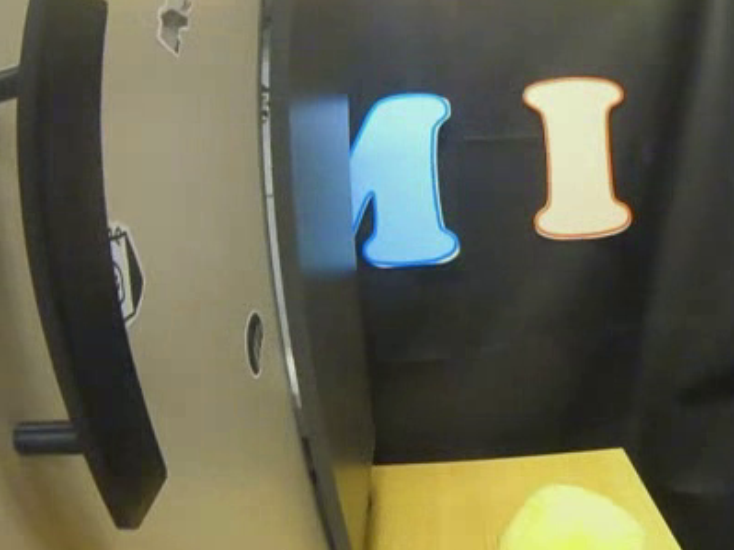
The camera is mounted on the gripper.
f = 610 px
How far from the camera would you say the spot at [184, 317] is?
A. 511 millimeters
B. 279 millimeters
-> B. 279 millimeters
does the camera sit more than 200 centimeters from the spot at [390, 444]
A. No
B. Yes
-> A. No
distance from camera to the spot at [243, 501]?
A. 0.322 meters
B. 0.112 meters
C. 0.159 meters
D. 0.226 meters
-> A. 0.322 meters
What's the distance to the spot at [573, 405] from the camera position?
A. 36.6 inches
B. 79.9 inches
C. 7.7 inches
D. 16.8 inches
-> A. 36.6 inches
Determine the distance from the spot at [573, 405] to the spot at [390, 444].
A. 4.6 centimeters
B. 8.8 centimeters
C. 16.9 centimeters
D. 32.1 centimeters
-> D. 32.1 centimeters
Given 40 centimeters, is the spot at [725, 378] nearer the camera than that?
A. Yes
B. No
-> B. No
